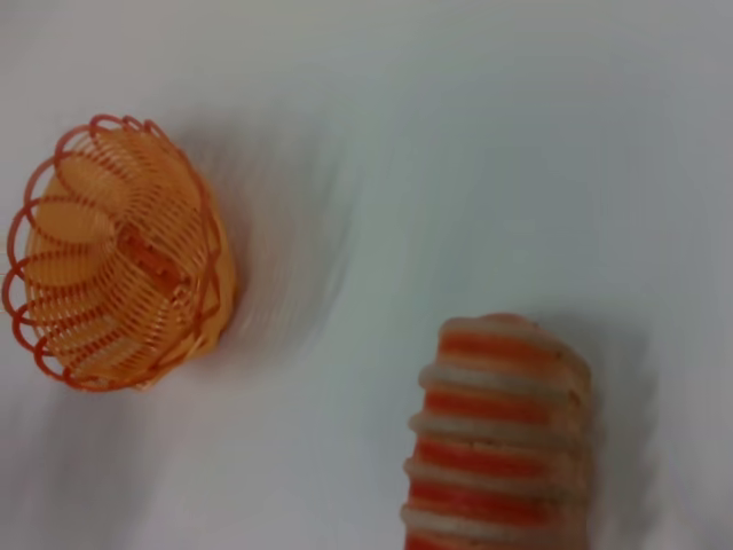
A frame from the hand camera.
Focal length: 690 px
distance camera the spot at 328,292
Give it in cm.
It's roughly 33.1 centimeters from the lens.

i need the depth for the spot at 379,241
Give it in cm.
It's 32.2 centimeters away.

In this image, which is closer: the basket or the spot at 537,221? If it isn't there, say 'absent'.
The spot at 537,221 is nearer.

